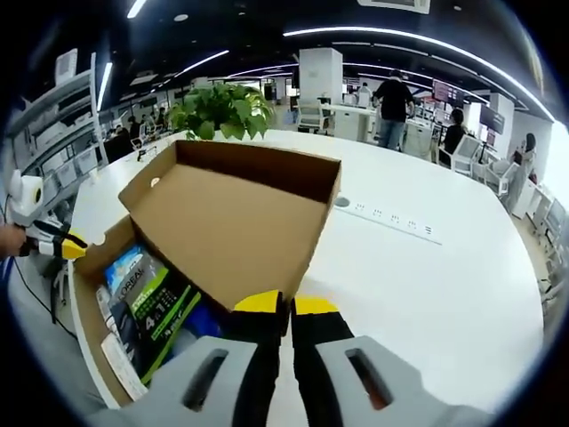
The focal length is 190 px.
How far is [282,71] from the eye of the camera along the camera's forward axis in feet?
16.149

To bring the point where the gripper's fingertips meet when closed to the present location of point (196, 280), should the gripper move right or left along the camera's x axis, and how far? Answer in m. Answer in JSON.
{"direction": "left", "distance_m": 0.094}

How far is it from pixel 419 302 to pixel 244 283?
0.242 metres

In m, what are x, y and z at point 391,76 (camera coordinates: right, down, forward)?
(1.470, -1.845, 1.782)

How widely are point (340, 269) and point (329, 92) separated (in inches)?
216.17

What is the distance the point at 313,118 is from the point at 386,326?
129.44 inches

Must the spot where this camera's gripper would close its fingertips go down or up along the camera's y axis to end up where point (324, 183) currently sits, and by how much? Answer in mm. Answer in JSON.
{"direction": "up", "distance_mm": 84}

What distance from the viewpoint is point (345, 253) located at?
0.287m

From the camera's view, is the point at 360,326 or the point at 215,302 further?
the point at 360,326

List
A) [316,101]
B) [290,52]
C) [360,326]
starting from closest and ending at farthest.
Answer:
[360,326] → [316,101] → [290,52]

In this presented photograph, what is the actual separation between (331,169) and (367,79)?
22.523ft

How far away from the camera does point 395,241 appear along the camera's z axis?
0.298 m

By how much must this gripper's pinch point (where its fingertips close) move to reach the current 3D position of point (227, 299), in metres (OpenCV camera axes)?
(-0.060, 0.019, 0.010)

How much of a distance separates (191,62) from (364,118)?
5.266 m

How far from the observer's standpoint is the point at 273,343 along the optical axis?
0.200ft

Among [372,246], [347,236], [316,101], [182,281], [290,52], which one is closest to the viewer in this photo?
[182,281]

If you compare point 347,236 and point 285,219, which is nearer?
point 285,219

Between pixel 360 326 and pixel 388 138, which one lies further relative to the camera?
pixel 388 138

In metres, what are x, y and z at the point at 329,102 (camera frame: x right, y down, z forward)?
(1.225, -2.985, 4.486)

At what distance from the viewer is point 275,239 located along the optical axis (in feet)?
0.564

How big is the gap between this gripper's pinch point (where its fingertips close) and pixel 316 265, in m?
0.151

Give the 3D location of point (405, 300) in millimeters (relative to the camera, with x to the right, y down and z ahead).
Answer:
(171, 127, 202)

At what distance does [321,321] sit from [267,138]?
0.935m

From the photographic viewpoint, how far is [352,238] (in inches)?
12.33

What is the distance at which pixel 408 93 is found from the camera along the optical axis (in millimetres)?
1703

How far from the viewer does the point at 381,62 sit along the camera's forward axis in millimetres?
3917

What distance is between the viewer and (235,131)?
53.4cm
